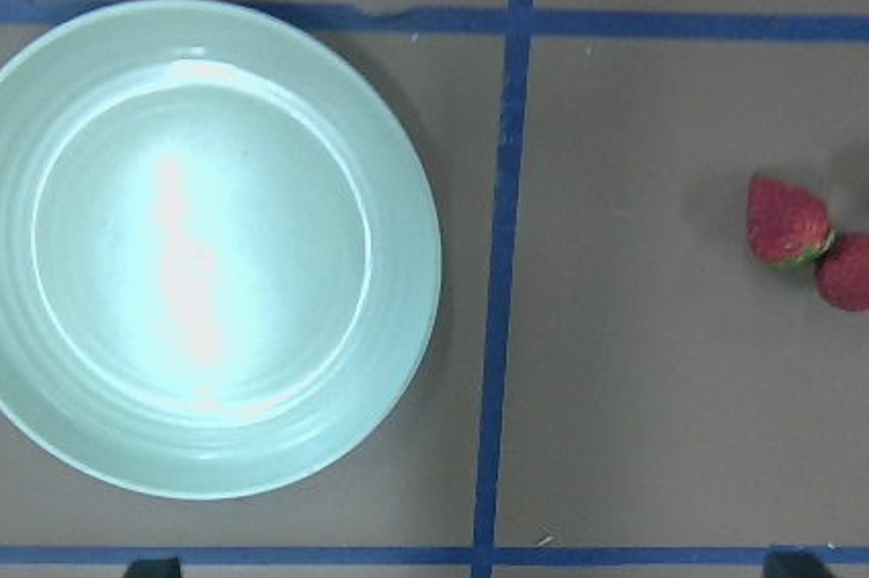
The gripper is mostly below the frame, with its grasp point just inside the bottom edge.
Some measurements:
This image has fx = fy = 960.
[request] In gripper coordinates, how is the pale mint plate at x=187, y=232 offset from the fingertips? Answer in centimetres.
[reply] Left: 10.4 centimetres / up: 3.4 centimetres / forward: 24.0 centimetres
